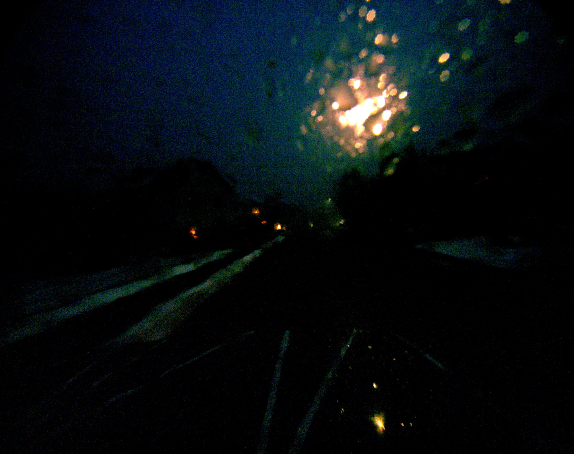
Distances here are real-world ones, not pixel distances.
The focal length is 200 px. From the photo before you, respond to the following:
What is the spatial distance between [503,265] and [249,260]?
9.33m

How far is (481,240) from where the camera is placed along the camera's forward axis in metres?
9.93

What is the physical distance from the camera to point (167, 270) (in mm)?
7258

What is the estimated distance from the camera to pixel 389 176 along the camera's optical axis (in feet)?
95.5

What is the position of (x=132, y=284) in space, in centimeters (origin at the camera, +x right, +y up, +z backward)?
(-445, -157, -577)

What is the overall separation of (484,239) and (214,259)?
13.2 metres

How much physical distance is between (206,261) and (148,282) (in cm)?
319

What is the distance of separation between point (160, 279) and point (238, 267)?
261 cm

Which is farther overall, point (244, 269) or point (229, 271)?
point (244, 269)

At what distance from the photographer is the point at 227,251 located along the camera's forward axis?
12.6 m

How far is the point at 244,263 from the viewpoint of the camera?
886 cm

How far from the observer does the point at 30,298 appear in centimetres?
627

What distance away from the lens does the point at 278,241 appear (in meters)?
19.0

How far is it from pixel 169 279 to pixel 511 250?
12.5m

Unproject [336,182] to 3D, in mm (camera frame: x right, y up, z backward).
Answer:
(10717, 10457, -45102)

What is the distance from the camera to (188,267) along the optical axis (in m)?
7.93

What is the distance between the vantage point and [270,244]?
52.5 ft

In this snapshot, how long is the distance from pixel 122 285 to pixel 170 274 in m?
1.24

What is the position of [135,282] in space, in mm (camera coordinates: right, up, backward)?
(-4252, -1474, -5609)
